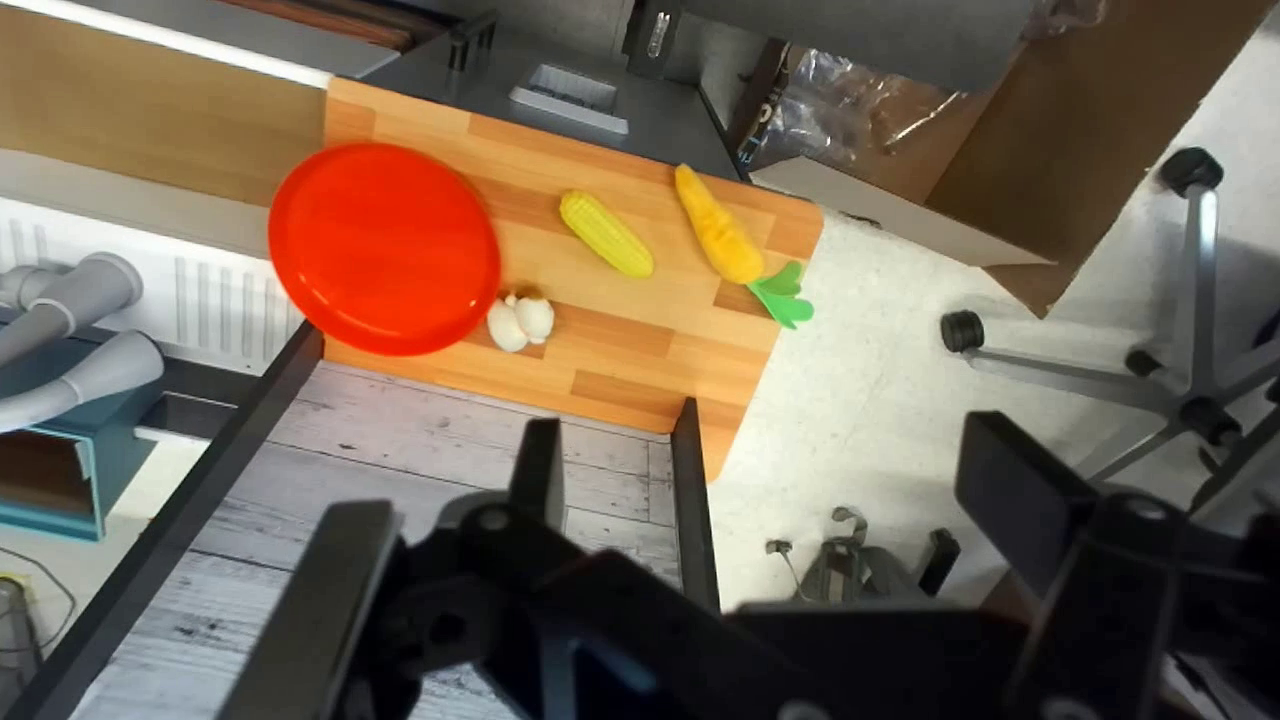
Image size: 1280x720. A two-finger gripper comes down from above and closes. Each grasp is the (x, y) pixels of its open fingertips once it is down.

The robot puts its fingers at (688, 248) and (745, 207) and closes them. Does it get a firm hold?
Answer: Yes

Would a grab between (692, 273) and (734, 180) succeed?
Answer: Yes

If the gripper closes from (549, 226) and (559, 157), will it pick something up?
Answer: No

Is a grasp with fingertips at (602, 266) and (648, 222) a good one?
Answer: Yes

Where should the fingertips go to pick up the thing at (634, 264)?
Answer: [[587, 252], [633, 209]]

